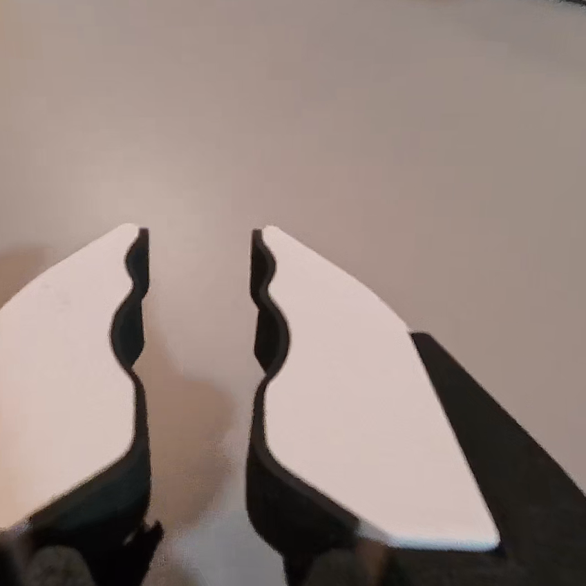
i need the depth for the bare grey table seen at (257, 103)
10.0 inches
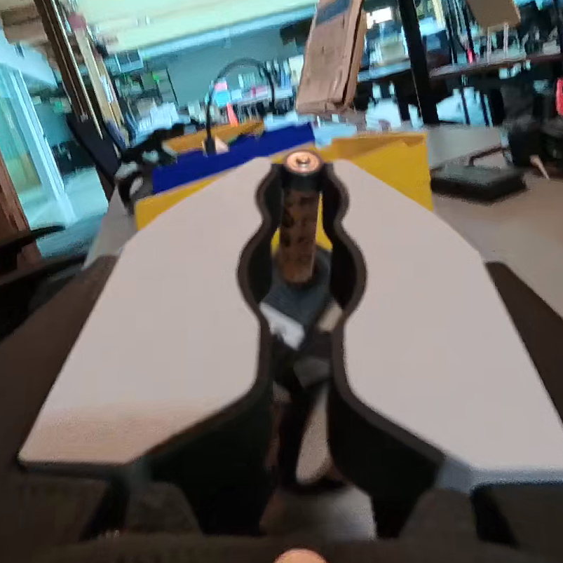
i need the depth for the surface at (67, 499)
2.6 inches
